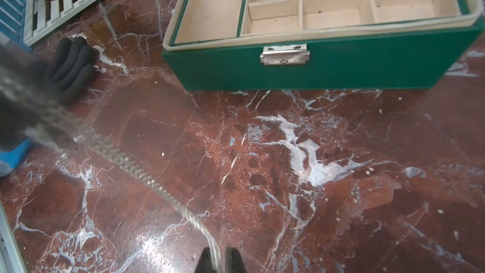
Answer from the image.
How long is a straight line from the fingertips to the jewelry box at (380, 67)?
About 17.7 centimeters from the jewelry box.
